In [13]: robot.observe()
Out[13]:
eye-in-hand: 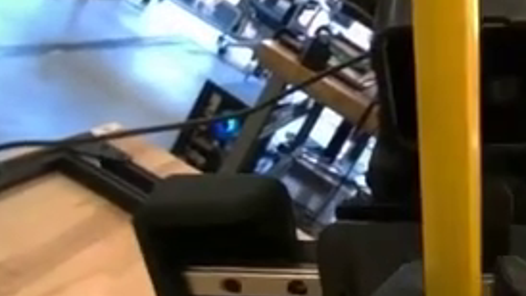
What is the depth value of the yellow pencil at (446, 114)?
~0.078 metres

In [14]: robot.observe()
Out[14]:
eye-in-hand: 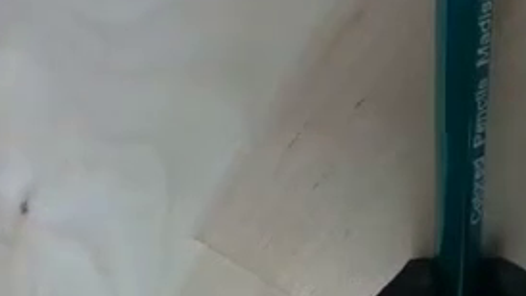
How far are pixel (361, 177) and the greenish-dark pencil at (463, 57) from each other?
~0.024 metres

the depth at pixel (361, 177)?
~0.092 metres

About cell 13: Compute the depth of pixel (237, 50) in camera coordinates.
~4.777 metres

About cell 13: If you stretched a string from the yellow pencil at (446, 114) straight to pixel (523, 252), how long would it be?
~0.079 metres

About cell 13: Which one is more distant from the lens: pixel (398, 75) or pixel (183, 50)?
pixel (183, 50)

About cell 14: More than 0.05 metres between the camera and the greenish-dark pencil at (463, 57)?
yes

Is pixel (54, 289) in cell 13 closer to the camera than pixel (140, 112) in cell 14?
no

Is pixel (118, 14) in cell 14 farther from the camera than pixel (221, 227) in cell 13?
no

